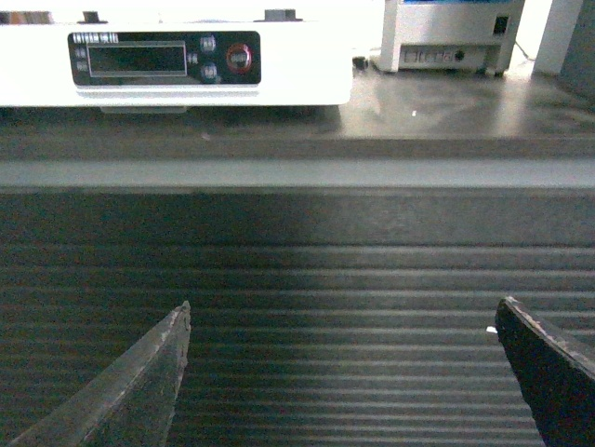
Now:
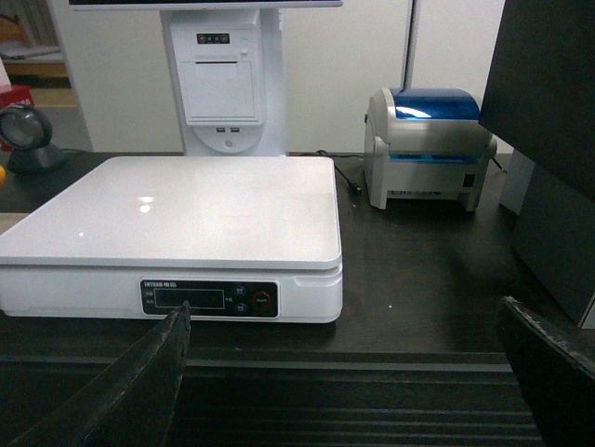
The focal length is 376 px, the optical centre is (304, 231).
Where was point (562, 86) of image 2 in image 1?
out of view
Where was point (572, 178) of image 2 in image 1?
out of view
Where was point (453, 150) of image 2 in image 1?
out of view
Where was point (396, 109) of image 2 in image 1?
out of view
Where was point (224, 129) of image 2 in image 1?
out of view
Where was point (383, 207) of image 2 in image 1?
[396, 68]
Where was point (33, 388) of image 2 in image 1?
out of view
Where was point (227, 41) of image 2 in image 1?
out of view
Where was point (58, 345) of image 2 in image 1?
out of view
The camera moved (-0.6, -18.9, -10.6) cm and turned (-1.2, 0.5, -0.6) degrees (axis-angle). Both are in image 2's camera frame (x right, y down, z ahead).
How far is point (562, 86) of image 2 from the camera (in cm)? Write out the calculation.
Match in image 1: out of view, so can't triangulate
Estimated depth ≈ 32.4 cm
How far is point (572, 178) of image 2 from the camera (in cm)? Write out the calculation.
Match in image 1: out of view, so can't triangulate
Estimated depth ≈ 31.6 cm
